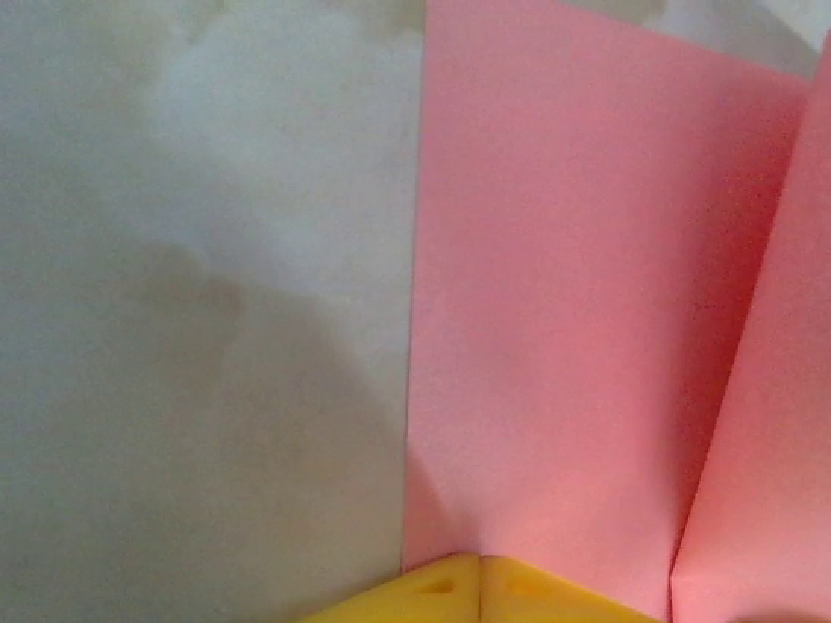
1. At what distance from the camera does the pink sheet at (830,526) appear?
Approximately 0.096 metres
2. Tell me whether the pink sheet at (830,526) sits left of the fingers. Reply YES or NO.
NO
